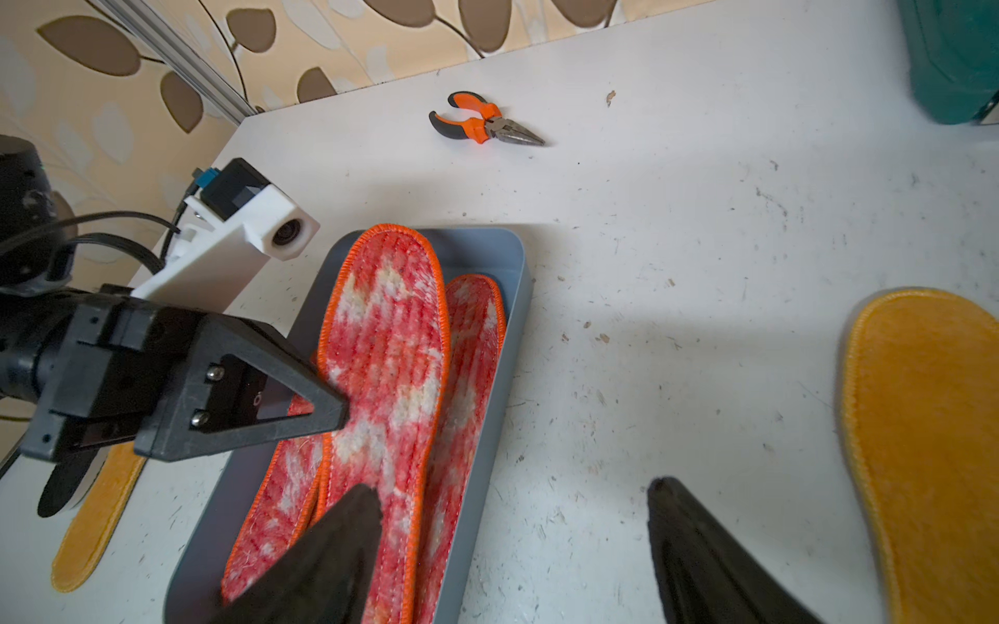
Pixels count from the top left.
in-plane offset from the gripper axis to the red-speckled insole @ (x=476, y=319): 0.9 inches to the left and 1.3 inches down
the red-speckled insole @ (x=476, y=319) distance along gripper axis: 6.3 inches
